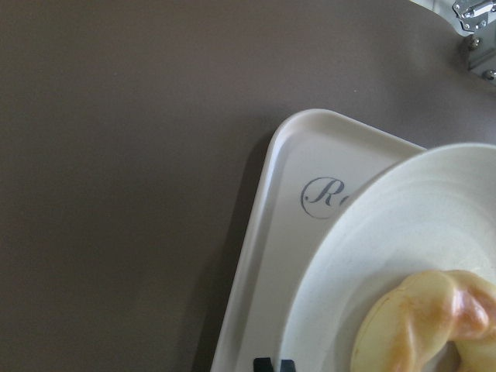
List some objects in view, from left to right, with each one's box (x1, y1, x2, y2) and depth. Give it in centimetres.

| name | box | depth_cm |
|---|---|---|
| white tray | [211, 109, 423, 372] | 25.0 |
| white bowl | [278, 143, 496, 372] | 19.6 |
| bread ring | [351, 270, 496, 372] | 17.5 |

